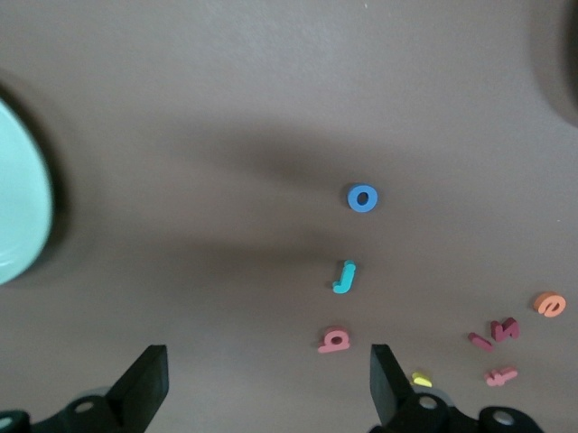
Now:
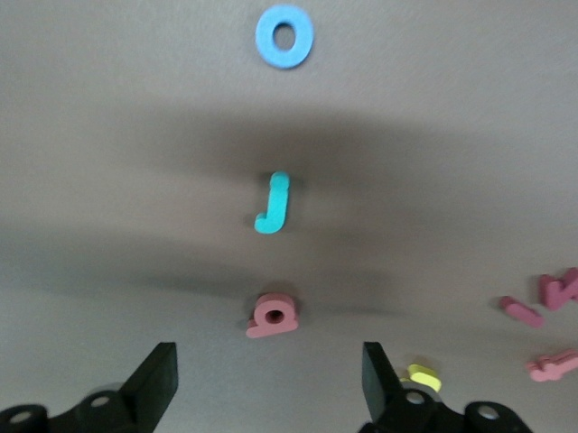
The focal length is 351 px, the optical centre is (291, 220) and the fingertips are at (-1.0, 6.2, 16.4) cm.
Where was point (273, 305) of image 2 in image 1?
[336, 333]
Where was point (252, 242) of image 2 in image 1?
[329, 296]
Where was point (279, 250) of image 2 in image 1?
[344, 302]
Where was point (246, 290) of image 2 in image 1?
[320, 323]
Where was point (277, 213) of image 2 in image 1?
[347, 282]
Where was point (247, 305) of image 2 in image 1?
[319, 332]
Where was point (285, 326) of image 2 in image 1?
[342, 346]
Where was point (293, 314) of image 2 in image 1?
[347, 339]
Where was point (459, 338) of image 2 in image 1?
[443, 357]
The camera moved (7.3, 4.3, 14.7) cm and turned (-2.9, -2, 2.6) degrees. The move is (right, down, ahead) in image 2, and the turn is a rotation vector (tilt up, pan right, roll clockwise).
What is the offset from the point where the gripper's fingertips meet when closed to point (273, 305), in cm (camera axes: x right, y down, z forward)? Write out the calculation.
Same point in image 1: (336, 333)
Lens distortion: small
Corrected for the turn = (336, 333) rotated by (2.9, 2, -2.6) degrees = (352, 312)
Disparity in x = 352 − 273 = 79 px
Pixels from centre = 352 − 291 = 61 px
Depth = (focal length × move right − pixels from centre × move ahead) ÷ disparity = (351 × 7.3 − 61 × 14.7) ÷ 79 = (2562.3 − 896.7) ÷ 79 = 1665.6 ÷ 79 = 21.1 cm
Right of the camera = (x − centre x) × depth ÷ focal length = (273 − 291) × 21.1 ÷ 351 = -1.1 cm
Down from the camera = (y − centre y) × depth ÷ focal length = (305 − 220) × 21.1 ÷ 351 = 5.1 cm
From the fingertips = (right, down, depth) − fingertips = (-1.1, 5.1, 21.1) − (-1.0, 6.2, 16.4) = (-0.1, -1.1, 4.7) cm
Between the fingers? no
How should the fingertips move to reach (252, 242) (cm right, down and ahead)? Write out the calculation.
Same point in image 1: (329, 296)
Lens distortion: small
Corrected for the turn = (329, 296) rotated by (2.9, 2, -2.6) degrees = (344, 276)
Disparity in x = 344 − 252 = 92 px
Pixels from centre = 344 − 291 = 53 px
Depth = (focal length × move right − pixels from centre × move ahead) ÷ disparity = (351 × 7.3 − 53 × 14.7) ÷ 92 = (2562.3 − 779.1) ÷ 92 = 1783.2 ÷ 92 = 19.4 cm
Right of the camera = (x − centre x) × depth ÷ focal length = (252 − 291) × 19.4 ÷ 351 = -2.2 cm
Down from the camera = (y − centre y) × depth ÷ focal length = (242 − 220) × 19.4 ÷ 351 = 1.2 cm
From the fingertips = (right, down, depth) − fingertips = (-2.2, 1.2, 19.4) − (-1.0, 6.2, 16.4) = (-1.2, -5.0, 3.0) cm
Between the fingers? no
